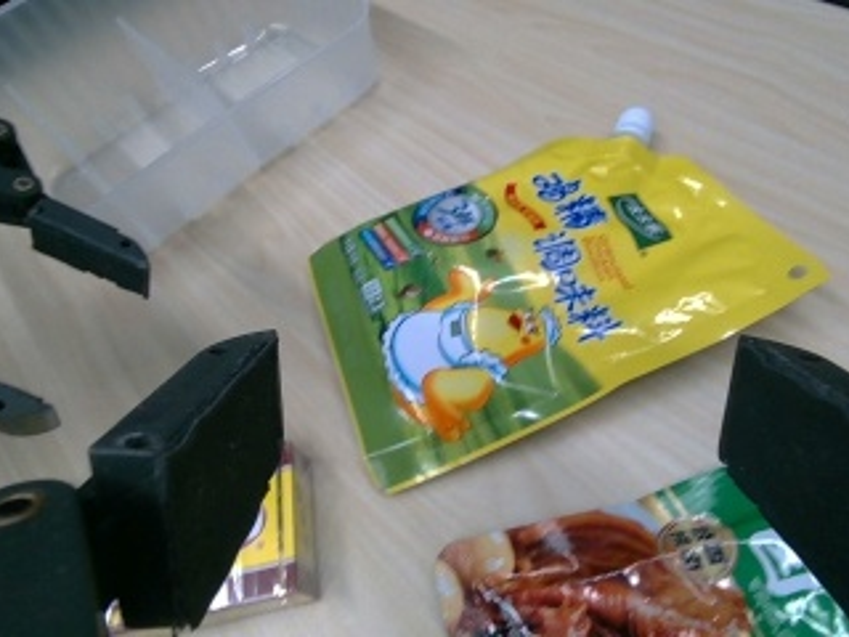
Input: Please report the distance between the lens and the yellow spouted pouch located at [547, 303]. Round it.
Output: 26 cm from the camera.
